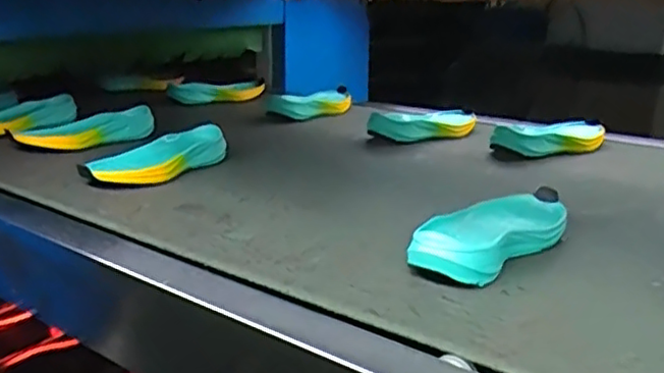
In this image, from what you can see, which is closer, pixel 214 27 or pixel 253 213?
pixel 253 213

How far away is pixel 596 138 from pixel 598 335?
59.2 cm

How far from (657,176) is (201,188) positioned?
556 mm

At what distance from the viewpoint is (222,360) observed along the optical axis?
0.71 meters

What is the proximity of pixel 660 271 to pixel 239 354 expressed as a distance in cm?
40.9

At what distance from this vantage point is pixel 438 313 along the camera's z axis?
49.0 cm

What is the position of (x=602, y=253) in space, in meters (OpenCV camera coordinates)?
(0.237, 0.058, 0.591)

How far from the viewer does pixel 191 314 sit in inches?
28.22

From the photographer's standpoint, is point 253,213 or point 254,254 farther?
point 253,213

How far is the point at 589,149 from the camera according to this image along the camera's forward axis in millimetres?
960

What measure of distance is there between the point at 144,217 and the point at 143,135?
373 millimetres

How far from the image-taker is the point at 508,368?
0.42 metres

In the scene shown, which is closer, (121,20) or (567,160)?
(567,160)

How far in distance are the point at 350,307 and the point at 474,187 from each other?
1.160 feet

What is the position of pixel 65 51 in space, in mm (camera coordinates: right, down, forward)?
(-428, -217, 1084)

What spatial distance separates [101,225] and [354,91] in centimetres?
111.9

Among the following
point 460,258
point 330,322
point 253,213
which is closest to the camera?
point 330,322

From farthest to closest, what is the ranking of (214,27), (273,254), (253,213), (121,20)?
(214,27), (121,20), (253,213), (273,254)

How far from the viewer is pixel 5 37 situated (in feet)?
3.00

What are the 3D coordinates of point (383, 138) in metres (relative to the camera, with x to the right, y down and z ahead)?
(0.078, -0.074, 1.027)

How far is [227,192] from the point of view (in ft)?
2.52

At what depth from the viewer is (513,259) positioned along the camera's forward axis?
1.890 ft

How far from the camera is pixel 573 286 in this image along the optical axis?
0.53 meters
